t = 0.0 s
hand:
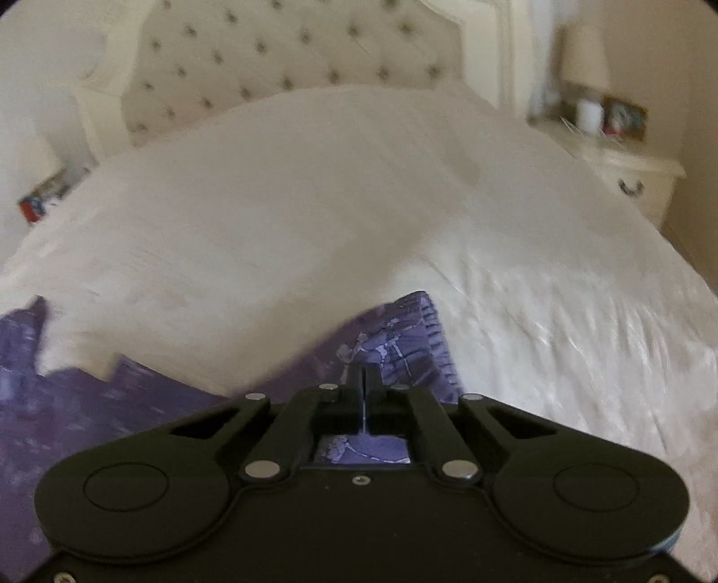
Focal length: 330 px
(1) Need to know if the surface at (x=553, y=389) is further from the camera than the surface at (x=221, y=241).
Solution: Nope.
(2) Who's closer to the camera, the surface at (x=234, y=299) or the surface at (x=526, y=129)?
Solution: The surface at (x=234, y=299).
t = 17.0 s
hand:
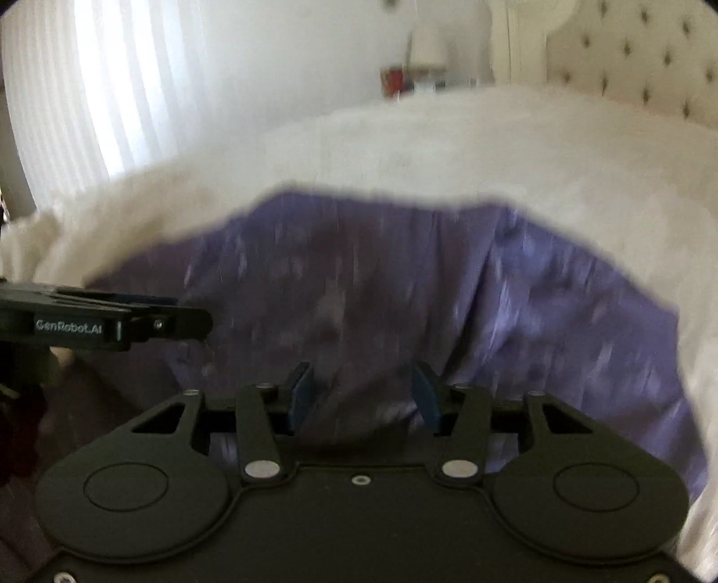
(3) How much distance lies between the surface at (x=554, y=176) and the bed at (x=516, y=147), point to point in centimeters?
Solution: Approximately 12.7 centimetres.
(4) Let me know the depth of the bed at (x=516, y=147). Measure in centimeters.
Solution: Approximately 46.8 centimetres.
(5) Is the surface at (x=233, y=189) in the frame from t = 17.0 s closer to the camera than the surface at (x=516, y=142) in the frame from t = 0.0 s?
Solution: Yep.
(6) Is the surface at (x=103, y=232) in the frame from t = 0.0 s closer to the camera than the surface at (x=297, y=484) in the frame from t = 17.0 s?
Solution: Nope.
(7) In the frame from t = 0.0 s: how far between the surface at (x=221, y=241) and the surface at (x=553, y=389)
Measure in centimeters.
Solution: Approximately 44.1 centimetres.
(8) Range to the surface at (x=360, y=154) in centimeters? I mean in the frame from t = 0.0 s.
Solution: Approximately 55.6 centimetres.
